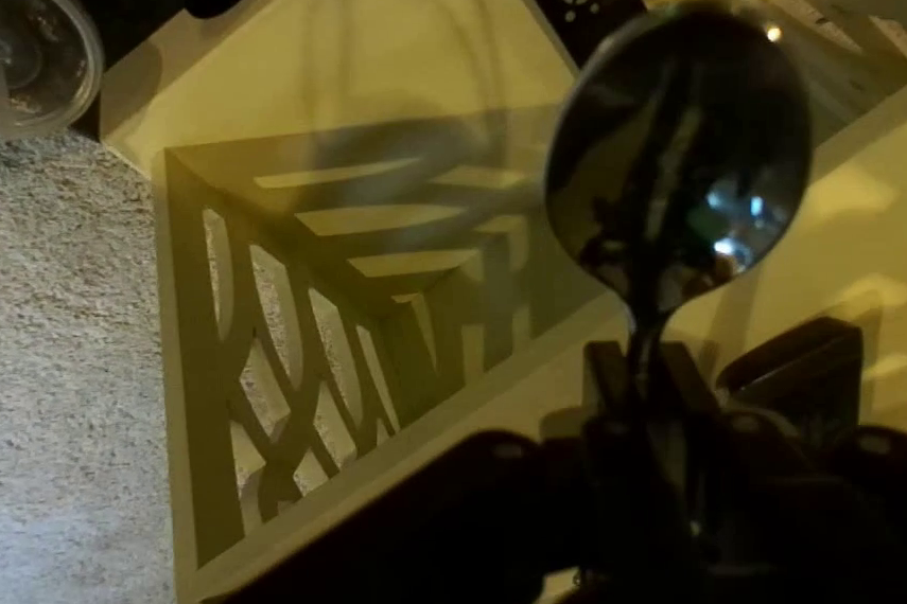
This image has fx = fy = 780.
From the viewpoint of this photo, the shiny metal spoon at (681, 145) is 12.9 cm away.
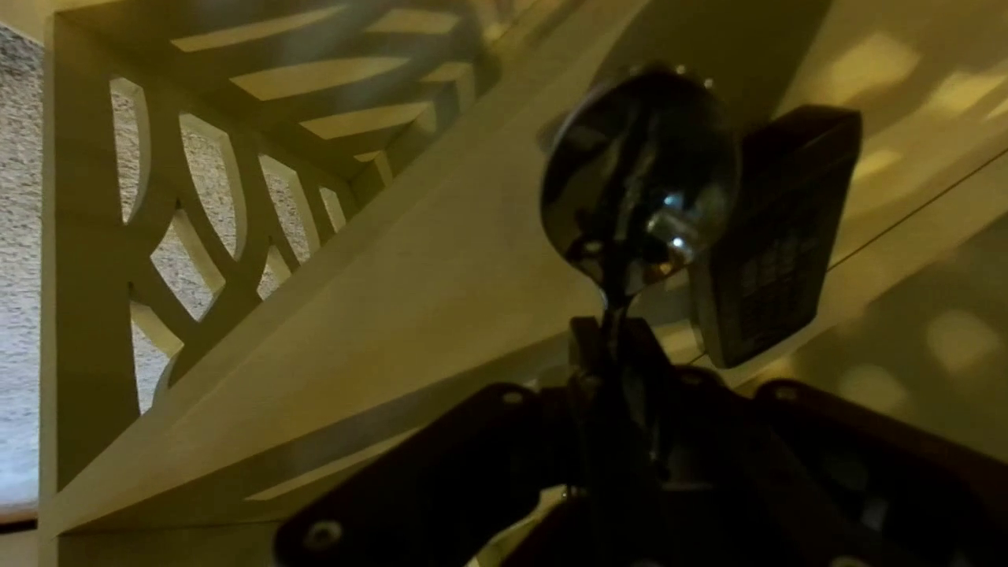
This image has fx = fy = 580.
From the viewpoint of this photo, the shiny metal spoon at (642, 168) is 12.7 cm away.
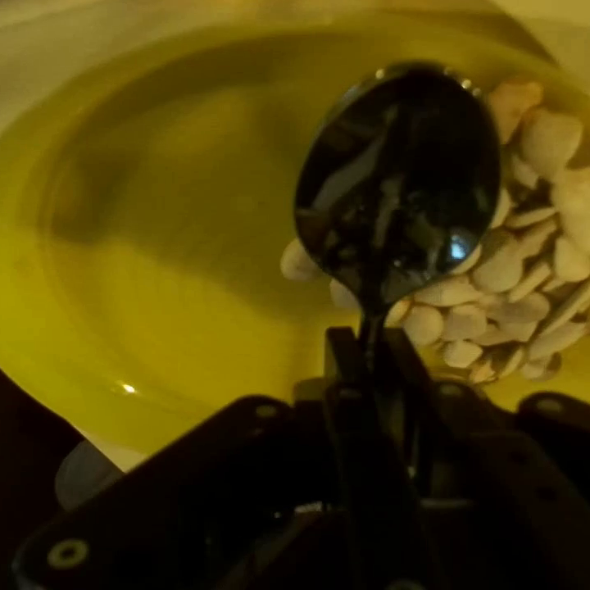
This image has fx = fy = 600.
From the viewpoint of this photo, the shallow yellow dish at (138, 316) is 19.0 cm away.
